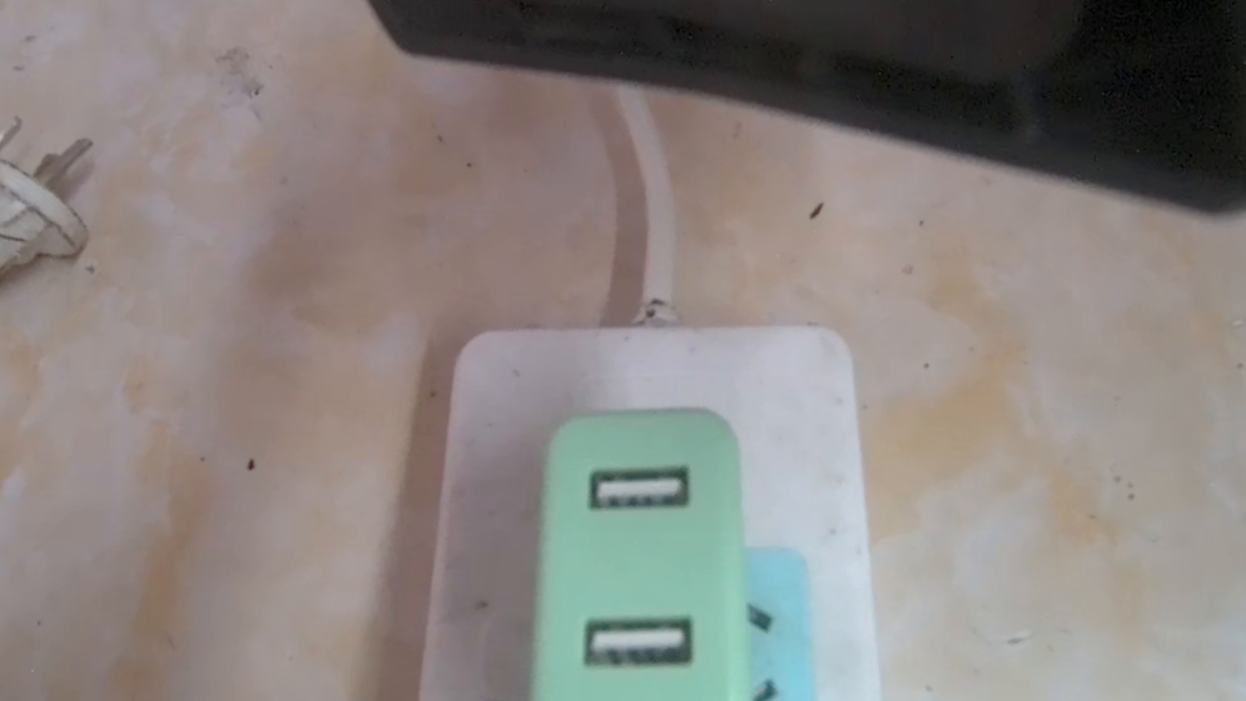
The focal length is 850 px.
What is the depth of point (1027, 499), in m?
0.180
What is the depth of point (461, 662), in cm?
14.3
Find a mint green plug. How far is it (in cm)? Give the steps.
Position in the image: (645, 569)
Opposite edges: (536, 599), (745, 599)
Size in the image = 745 - 536 = 209 px
Real size ≈ 2.5 cm
Depth = focal length · real size / size in the image = 850 · 2.5 / 209 = 10.2 cm
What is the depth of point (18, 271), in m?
0.219
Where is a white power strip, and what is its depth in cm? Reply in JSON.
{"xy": [770, 376], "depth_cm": 16.0}
